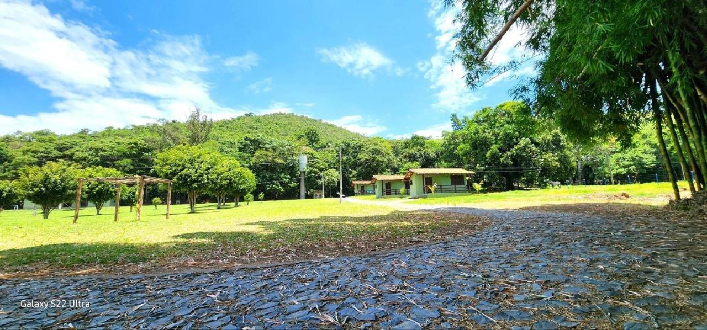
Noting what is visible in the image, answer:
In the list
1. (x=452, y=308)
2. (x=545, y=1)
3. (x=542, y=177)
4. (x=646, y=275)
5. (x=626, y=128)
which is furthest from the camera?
(x=542, y=177)

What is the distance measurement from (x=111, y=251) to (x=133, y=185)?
2588 centimetres

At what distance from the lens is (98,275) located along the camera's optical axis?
3660 mm

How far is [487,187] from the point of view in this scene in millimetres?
34625

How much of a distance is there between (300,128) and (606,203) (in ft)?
209

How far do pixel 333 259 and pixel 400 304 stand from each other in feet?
6.30

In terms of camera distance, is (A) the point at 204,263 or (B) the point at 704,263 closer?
(B) the point at 704,263

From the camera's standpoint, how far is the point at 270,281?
313 cm

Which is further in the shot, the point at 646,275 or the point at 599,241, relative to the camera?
the point at 599,241

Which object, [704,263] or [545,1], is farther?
[545,1]

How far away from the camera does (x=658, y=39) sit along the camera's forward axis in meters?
4.28

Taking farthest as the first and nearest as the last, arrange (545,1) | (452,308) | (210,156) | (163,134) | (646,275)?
(163,134)
(210,156)
(545,1)
(646,275)
(452,308)

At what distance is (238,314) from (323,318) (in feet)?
2.34

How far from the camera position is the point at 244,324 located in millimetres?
2041

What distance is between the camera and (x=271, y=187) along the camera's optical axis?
141 ft

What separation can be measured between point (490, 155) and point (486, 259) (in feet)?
98.4

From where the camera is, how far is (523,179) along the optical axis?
31.0m

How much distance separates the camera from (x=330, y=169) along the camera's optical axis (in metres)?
49.3

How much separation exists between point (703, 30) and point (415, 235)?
5112 mm

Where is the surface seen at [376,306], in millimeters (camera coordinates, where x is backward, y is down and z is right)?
(-2266, 1157, 187)

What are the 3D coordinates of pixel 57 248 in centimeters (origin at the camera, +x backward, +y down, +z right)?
(-558, 167, -596)

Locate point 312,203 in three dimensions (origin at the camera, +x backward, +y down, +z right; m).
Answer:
(-24.45, 3.43, -3.63)

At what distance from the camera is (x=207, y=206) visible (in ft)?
97.6
